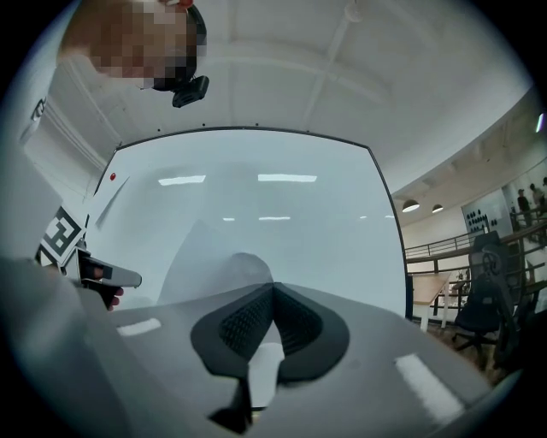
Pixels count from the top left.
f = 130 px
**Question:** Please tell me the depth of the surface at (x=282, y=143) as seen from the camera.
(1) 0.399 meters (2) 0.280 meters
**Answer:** (1) 0.399 meters

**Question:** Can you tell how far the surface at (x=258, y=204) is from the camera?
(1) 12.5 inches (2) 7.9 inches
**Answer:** (1) 12.5 inches

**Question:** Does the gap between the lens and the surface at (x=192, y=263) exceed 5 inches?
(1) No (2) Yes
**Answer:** (2) Yes

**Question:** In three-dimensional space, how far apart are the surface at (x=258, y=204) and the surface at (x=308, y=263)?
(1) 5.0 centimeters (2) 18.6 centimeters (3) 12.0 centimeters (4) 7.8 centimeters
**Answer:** (2) 18.6 centimeters

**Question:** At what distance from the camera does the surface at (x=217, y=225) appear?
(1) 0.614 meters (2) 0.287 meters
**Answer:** (2) 0.287 meters

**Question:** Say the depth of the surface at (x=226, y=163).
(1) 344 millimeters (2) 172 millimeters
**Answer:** (1) 344 millimeters

